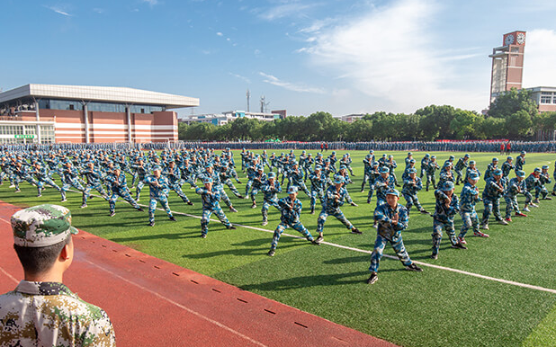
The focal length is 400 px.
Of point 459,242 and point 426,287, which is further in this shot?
point 459,242

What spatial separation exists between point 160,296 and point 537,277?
7677 millimetres

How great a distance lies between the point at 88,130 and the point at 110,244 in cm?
7332

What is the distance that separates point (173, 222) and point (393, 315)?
929 cm

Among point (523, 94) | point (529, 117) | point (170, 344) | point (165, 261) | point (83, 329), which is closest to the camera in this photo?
point (83, 329)

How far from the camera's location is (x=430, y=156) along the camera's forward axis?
2179cm

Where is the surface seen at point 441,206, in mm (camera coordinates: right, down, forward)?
(3901, 801, 9658)

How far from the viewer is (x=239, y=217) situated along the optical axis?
14.7 m

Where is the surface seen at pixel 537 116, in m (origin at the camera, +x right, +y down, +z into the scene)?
(43.25, -9.41, 68.88)

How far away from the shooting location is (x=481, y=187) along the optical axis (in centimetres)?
2164

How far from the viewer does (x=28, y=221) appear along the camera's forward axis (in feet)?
6.59

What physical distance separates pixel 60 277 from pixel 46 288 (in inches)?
4.8

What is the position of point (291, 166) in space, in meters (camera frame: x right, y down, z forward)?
(0.66, -0.31, 19.50)

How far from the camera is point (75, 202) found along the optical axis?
18454 millimetres

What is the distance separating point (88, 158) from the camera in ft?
86.5

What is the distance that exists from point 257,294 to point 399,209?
3.26 m

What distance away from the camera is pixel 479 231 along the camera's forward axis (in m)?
12.1

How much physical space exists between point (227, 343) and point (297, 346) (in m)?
1.02

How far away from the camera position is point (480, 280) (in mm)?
8148

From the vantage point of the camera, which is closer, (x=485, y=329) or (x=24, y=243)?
(x=24, y=243)

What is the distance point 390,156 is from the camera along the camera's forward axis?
21.7m

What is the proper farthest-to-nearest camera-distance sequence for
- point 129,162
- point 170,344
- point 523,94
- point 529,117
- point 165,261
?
point 523,94 → point 529,117 → point 129,162 → point 165,261 → point 170,344

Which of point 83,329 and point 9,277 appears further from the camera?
point 9,277
